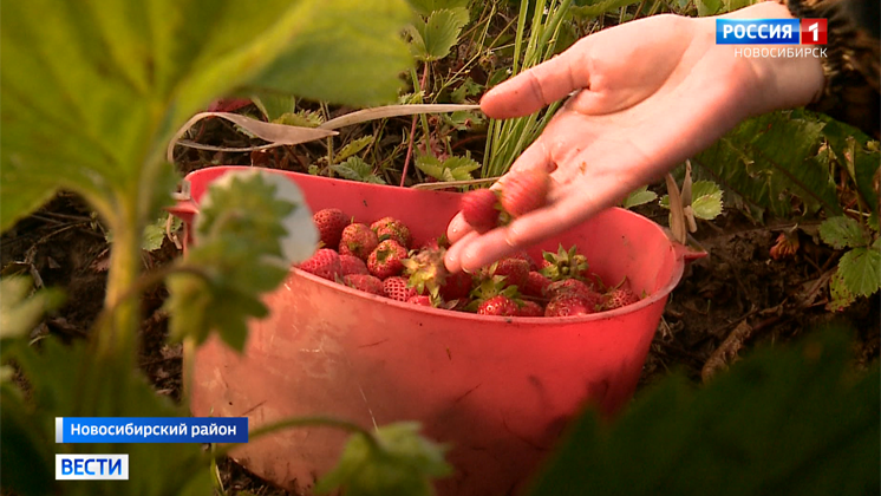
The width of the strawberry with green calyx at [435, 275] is 0.022 m.
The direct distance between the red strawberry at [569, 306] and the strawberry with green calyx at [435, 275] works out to 0.061 m.
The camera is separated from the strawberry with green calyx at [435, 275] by 0.493 m.
